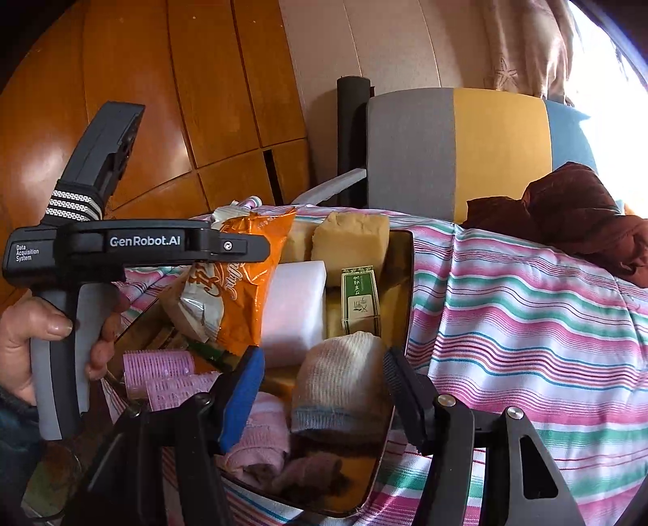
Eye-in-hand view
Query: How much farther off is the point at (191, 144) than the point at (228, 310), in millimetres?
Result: Approx. 611 millimetres
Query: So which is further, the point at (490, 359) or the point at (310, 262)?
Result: The point at (310, 262)
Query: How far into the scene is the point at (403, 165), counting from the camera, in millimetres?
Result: Approx. 856 millimetres
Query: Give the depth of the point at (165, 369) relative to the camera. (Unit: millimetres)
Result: Approx. 162 millimetres
